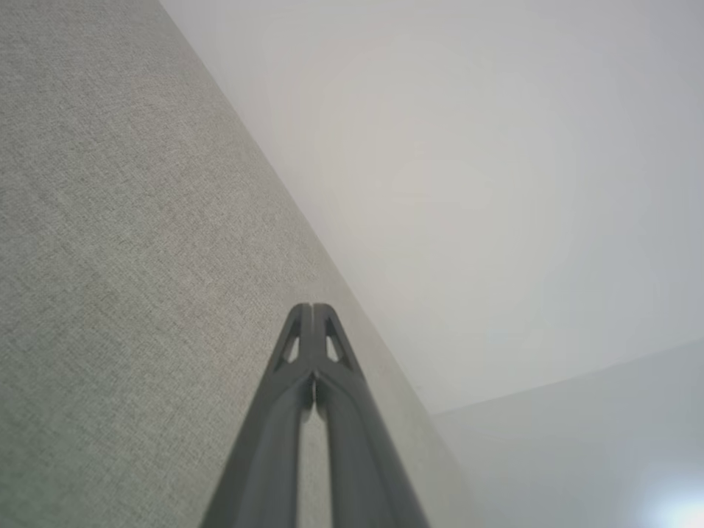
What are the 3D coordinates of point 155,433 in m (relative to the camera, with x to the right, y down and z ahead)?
(-0.094, 0.081, 0.164)

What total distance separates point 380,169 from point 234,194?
32.2 centimetres

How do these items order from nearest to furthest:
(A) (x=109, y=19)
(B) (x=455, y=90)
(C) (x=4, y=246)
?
1. (C) (x=4, y=246)
2. (A) (x=109, y=19)
3. (B) (x=455, y=90)

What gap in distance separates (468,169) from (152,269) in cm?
49.3

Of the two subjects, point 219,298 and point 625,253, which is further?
point 625,253

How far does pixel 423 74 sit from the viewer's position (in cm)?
49.6

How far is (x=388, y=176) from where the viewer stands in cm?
57.5

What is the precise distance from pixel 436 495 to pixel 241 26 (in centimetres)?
65.7

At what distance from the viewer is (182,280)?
0.678 feet

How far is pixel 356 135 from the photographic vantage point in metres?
0.548

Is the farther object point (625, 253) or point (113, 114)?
point (625, 253)

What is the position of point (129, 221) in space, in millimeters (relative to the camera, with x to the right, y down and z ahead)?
(-122, -23, 186)

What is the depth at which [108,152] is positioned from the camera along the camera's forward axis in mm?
190

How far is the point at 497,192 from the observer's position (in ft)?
1.877

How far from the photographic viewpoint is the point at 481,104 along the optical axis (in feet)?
1.675

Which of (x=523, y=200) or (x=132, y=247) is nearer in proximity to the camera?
(x=132, y=247)

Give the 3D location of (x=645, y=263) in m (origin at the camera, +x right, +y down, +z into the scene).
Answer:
(0.472, -0.001, 0.610)

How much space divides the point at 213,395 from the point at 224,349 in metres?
0.028

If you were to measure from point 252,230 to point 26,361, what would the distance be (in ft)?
0.621

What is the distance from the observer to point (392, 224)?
2.027 feet

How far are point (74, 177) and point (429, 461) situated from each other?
18.81 inches

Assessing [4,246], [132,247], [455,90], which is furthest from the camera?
[455,90]

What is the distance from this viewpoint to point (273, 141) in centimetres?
55.4
